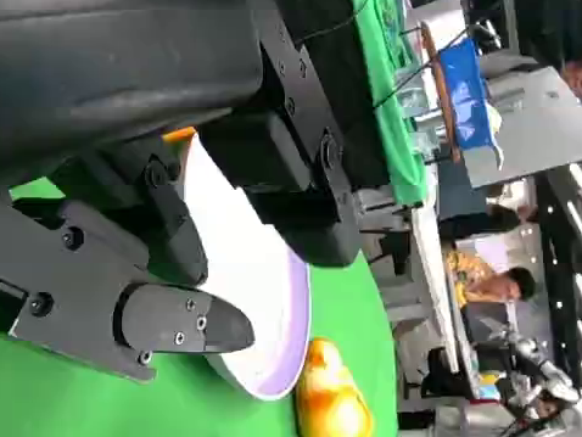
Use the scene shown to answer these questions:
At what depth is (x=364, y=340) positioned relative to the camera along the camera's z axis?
65.3 cm

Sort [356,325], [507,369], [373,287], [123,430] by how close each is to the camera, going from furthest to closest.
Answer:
[507,369]
[373,287]
[356,325]
[123,430]

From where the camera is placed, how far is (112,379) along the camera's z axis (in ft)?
0.689

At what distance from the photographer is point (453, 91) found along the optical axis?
1.074m

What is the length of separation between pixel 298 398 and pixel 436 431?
255.9cm

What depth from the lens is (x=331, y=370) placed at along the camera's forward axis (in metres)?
0.401

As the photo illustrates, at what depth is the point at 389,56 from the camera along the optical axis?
3.315ft

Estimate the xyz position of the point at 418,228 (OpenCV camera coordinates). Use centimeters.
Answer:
(32.3, 2.5, 123.8)

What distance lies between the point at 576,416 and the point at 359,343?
218.7 cm

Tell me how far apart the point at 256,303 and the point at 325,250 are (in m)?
0.211

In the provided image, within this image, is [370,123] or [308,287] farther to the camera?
[370,123]

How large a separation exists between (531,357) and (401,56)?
5.870ft

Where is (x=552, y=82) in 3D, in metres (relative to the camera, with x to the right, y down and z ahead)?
(0.846, -0.444, 1.584)

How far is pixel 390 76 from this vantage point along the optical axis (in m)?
0.960

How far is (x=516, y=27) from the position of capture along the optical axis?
5.711 metres

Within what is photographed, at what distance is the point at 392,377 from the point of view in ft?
2.528

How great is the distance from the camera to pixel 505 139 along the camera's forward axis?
1.466 m

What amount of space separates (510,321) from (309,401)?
2.571 m

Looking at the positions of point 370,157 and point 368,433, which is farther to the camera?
point 370,157

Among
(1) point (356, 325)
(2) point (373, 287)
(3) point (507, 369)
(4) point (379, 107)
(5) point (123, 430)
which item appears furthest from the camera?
(3) point (507, 369)

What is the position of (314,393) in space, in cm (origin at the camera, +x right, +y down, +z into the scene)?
(1.9, 14.2, 38.4)

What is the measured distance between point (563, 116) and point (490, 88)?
10.79 inches

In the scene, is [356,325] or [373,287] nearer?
[356,325]
